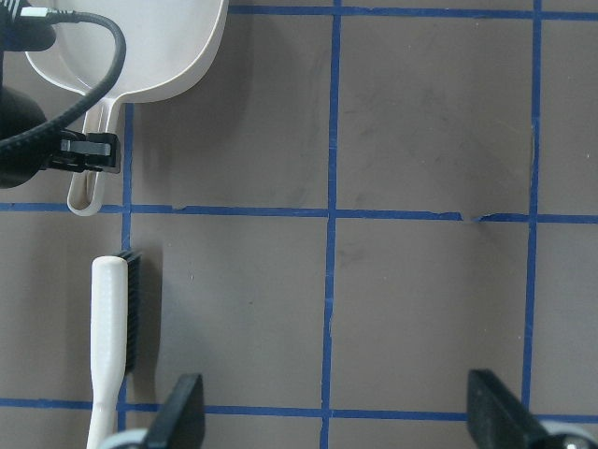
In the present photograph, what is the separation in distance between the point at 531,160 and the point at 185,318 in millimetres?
449

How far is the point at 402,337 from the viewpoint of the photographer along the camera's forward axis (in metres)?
0.512

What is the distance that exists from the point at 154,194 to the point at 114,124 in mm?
95

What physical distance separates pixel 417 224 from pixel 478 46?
221mm

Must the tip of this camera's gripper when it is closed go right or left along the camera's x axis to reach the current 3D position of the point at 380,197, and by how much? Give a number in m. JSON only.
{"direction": "right", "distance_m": 0.079}

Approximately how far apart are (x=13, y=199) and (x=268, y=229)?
12.11 inches

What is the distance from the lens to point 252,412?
1.692 ft

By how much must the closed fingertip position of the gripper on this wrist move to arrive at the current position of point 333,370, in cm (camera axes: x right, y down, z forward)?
(2.3, 11.8, 35.4)

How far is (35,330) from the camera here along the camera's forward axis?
20.39 inches

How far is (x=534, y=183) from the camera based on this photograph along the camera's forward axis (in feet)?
1.662

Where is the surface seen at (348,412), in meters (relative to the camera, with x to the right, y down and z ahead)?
(0.053, 0.228, 0.514)

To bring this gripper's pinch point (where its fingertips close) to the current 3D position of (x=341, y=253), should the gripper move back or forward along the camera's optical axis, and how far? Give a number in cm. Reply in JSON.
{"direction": "forward", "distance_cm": 35.2}

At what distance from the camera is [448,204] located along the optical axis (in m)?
0.509

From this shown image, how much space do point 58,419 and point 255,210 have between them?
13.73 inches

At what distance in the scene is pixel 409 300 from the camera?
0.511 meters

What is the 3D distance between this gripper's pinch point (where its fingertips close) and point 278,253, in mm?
356

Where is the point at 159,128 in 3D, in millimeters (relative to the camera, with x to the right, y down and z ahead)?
(-172, -110, 511)

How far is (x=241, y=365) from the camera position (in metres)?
0.515

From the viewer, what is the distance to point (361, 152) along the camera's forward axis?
0.509m

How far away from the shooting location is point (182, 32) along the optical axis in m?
0.508

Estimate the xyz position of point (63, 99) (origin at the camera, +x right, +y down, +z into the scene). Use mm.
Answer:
(-287, -145, 512)

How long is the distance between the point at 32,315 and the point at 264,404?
0.299m
